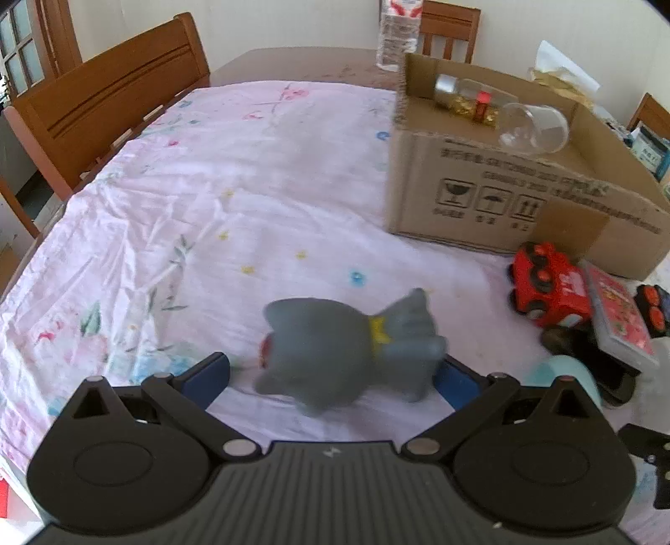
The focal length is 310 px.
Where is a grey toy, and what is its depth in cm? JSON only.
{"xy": [324, 351], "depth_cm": 12.0}
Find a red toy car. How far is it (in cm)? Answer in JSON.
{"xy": [550, 288], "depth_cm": 14.5}
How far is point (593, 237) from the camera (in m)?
0.155
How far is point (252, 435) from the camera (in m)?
0.129
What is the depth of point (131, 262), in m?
0.182
